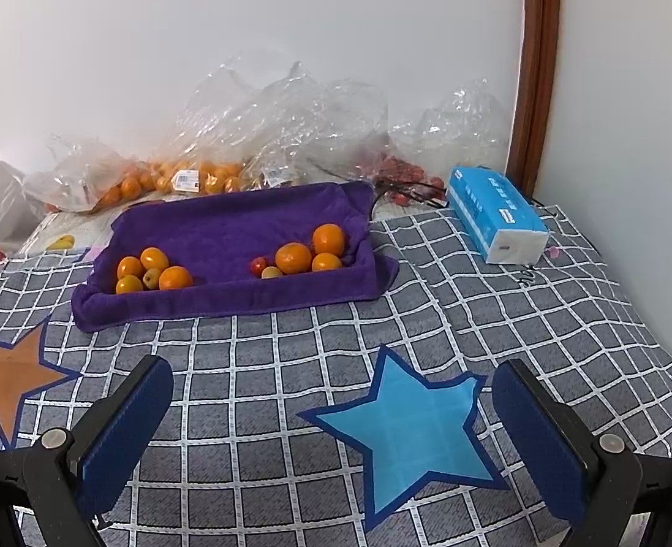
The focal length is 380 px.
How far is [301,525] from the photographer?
22.8 centimetres

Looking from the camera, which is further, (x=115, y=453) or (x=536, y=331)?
(x=536, y=331)

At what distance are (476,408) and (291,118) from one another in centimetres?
47.3

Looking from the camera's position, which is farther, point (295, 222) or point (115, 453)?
point (295, 222)

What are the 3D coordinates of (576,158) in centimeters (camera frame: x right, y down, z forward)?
(42.8, -19.7, 54.8)

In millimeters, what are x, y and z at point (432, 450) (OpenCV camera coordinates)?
(76, 142, 272)

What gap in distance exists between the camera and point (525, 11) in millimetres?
523

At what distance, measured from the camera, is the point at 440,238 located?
48.4 cm

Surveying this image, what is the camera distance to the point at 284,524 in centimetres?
22.8

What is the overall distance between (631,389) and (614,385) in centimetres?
2.4

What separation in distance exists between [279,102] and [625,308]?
61.6 centimetres

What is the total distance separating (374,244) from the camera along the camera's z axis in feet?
1.599

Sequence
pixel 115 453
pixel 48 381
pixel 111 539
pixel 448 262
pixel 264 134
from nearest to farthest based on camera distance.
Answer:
pixel 115 453 → pixel 111 539 → pixel 48 381 → pixel 448 262 → pixel 264 134

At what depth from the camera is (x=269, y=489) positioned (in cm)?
24.8

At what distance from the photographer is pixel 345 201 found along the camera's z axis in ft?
1.641

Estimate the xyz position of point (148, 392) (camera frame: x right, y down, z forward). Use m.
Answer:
(-0.052, 0.034, 0.093)

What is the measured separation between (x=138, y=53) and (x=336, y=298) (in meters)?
0.562

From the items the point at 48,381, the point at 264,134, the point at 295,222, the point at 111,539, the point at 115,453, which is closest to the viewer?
the point at 115,453

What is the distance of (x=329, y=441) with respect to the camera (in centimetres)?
27.9

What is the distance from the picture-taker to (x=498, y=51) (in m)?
0.581

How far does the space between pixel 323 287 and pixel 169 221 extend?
27.4 cm

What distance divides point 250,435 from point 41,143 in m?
0.755

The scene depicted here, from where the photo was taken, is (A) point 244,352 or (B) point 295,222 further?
(B) point 295,222
